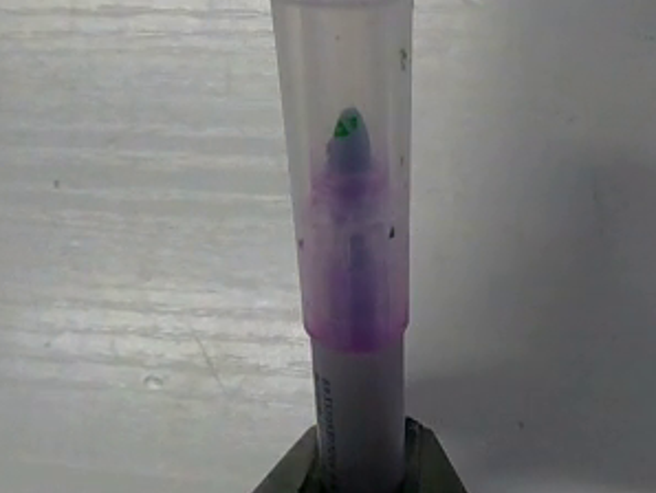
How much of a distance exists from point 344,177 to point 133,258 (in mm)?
82

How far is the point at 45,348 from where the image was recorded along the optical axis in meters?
0.169

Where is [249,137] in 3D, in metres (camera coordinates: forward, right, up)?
(0.147, -0.013, 0.018)

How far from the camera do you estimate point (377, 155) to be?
85 mm

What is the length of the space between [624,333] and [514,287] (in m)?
0.020

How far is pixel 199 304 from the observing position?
15.8cm

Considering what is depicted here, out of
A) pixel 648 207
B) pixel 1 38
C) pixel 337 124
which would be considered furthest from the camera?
pixel 1 38

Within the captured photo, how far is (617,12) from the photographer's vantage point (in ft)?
0.416

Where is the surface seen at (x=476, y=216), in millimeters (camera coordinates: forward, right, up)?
(140, 24, 5)

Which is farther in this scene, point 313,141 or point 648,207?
point 648,207

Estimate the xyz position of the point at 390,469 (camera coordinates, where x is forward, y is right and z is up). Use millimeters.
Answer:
(110, 8, -29)

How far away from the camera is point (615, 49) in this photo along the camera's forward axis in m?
0.128

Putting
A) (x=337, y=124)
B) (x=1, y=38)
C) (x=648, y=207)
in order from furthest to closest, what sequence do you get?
(x=1, y=38) > (x=648, y=207) > (x=337, y=124)

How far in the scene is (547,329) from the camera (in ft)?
0.466

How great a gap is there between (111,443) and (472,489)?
2.80 inches

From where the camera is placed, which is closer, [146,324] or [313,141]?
[313,141]

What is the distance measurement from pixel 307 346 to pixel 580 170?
5.6 cm

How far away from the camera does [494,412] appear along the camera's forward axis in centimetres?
14.8

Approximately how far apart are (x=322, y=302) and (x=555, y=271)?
0.193 feet

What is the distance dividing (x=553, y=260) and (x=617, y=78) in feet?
0.098

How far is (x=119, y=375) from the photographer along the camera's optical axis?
16.6 cm

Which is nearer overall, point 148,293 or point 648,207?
point 648,207

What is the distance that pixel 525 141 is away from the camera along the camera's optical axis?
0.135m
